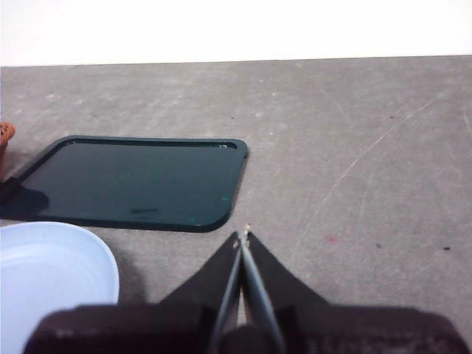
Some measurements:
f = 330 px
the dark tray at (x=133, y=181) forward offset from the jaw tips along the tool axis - 236 mm
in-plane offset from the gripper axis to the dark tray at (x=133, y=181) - 120 mm left, 67 mm down
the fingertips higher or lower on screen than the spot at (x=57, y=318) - higher
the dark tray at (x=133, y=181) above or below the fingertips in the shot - above
